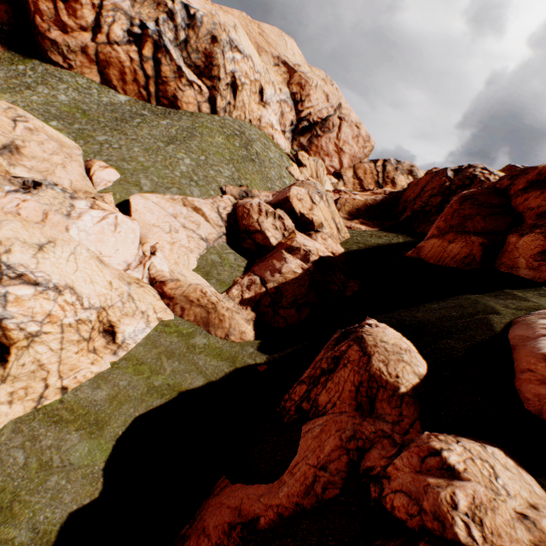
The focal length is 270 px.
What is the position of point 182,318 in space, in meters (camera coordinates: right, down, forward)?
(-5.78, 2.90, 17.38)

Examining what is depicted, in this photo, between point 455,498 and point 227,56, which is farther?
point 227,56

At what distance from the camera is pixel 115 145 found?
2853 cm

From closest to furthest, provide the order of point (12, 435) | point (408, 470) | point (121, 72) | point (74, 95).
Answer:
point (408, 470) < point (12, 435) < point (74, 95) < point (121, 72)

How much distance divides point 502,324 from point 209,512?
38.1ft

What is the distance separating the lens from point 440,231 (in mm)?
22203

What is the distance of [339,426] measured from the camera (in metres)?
7.87

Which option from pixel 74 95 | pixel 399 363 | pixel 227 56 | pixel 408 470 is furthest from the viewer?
pixel 227 56

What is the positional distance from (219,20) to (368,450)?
183 ft

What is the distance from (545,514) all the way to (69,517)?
41.5 feet

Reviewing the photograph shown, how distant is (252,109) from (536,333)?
55.5m

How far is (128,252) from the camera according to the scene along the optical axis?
18016 mm

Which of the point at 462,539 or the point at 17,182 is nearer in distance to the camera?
the point at 462,539

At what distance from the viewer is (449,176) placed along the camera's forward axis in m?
38.1

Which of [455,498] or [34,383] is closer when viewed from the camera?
[455,498]

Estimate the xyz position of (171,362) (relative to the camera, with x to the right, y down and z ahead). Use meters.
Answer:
(-5.45, 4.80, 14.71)

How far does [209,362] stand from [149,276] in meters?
7.32

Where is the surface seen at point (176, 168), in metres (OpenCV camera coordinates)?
(-10.61, -11.45, 29.91)

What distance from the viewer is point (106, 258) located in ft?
54.7

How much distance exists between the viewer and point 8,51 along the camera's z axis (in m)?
35.2

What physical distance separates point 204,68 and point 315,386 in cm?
4861

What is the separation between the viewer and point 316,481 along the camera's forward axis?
6.82m

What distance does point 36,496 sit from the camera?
362 inches
